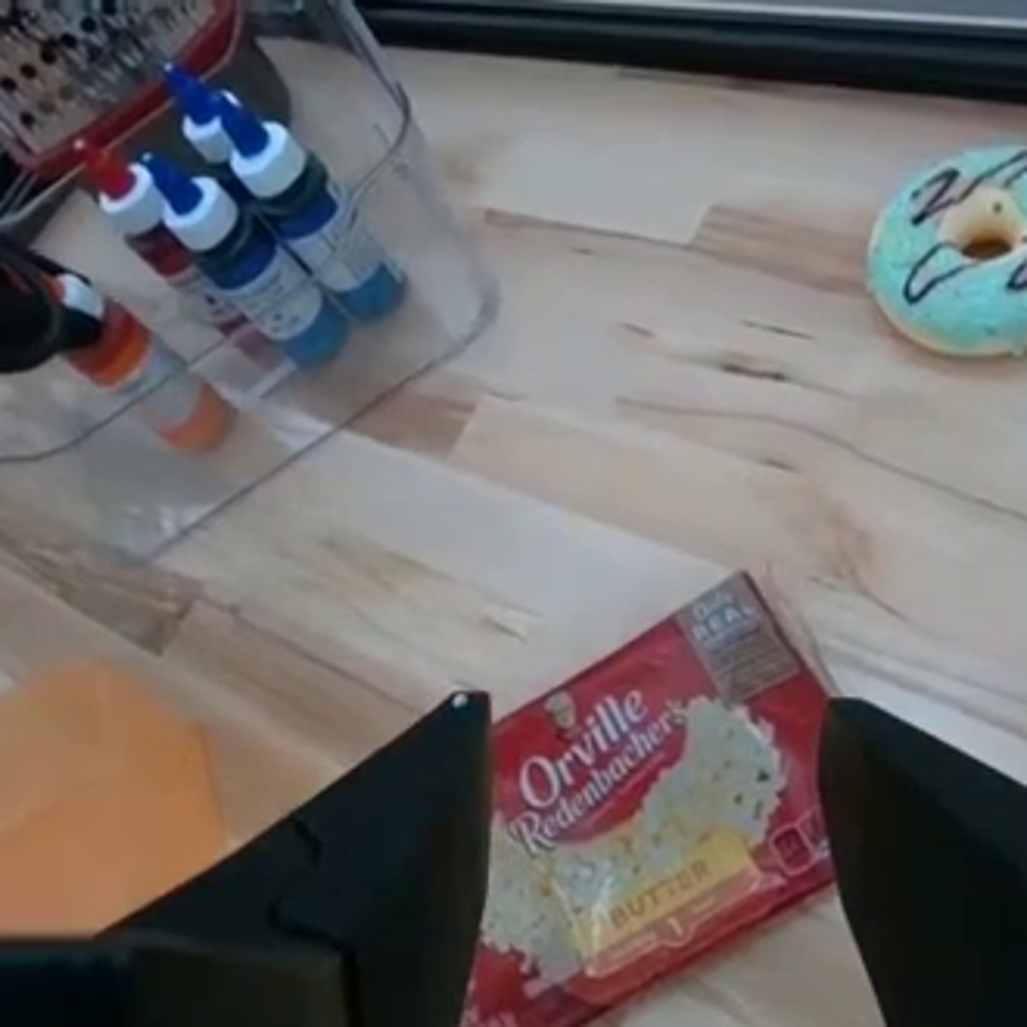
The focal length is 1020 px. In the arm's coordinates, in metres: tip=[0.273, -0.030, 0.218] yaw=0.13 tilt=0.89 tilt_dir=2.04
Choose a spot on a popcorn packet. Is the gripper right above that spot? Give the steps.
Popcorn packet: pixel (639, 816)
Spot straight below the gripper: (902, 953)
Offset right in the image ≈ -0.077 m
Offset up in the image ≈ 0.044 m
Image right, in the arm's axes = (cos(yaw), sin(yaw)) = (cos(0.13), sin(0.13)) = (0.992, 0.130)
Image up, in the arm's axes = (-sin(yaw), cos(yaw)) = (-0.130, 0.992)
Move = offset right · image right + offset up · image up = -0.077 · (0.992, 0.130) + 0.044 · (-0.130, 0.992) = (-0.082, 0.034) m
New position = tip + move = (0.273, -0.030) + (-0.082, 0.034) = (0.191, 0.004) m
Length of the move = √((-0.082)² + 0.034²) = 0.089 m
Lined up (within 0.02 m)? 0.089 ≥ 0.02, so no
